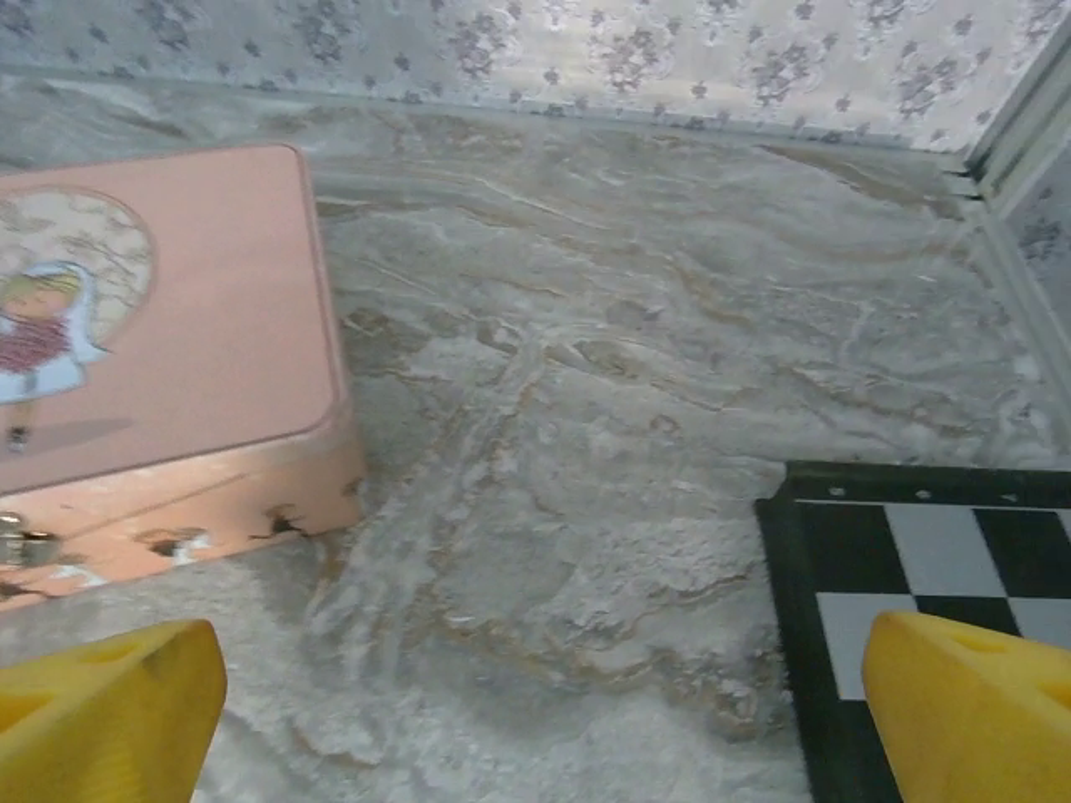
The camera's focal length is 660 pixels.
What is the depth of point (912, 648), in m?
0.083
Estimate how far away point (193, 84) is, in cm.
48.7
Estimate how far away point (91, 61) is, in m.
0.478
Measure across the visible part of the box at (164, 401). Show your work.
True span ≈ 18.0 cm
Endpoints: (134, 161), (185, 561)
Span in the image = sqrt((185 - 134)^2 + (561 - 161)^2) = 403 px
